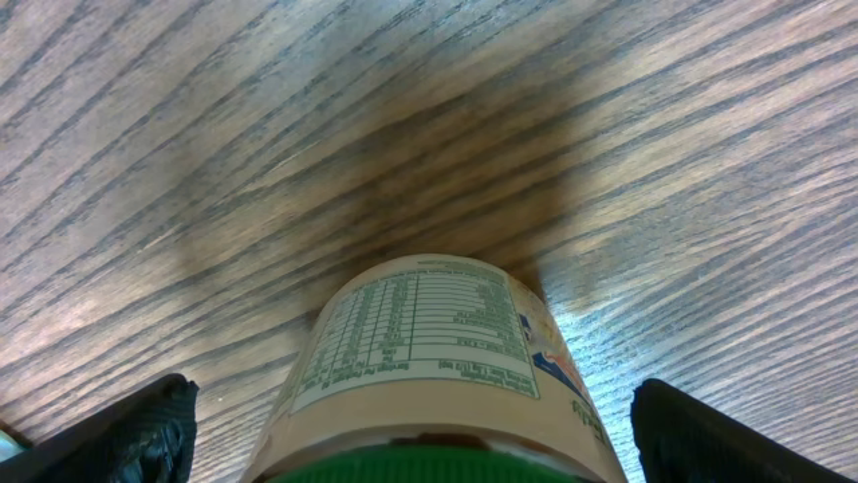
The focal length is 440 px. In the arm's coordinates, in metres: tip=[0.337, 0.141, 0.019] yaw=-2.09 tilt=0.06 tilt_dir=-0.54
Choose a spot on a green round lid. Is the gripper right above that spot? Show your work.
Green round lid: at (380, 463)
Going straight down, the gripper lands at: (425, 332)
Error right in the image ≈ -0.006 m
Error up in the image ≈ 0.018 m, after correcting for the viewing angle (in raw pixels, the point is below the landing spot)
Image right, in the arm's axes = (cos(yaw), sin(yaw)) = (cos(-2.09), sin(-2.09)) = (-0.496, -0.868)
Image up, in the arm's axes = (-sin(yaw), cos(yaw)) = (0.868, -0.496)
Move = error right × image right + error up × image up = -0.006 × (-0.496, -0.868) + 0.018 × (0.868, -0.496) = (0.019, -0.004) m
Target = tip + move = (0.337, 0.141) + (0.019, -0.004) = (0.356, 0.137) m
Length of the move = √(0.019² + (-0.004)²) = 0.019 m
Lined up (within 0.02 m)? 0.019 < 0.02, so yes
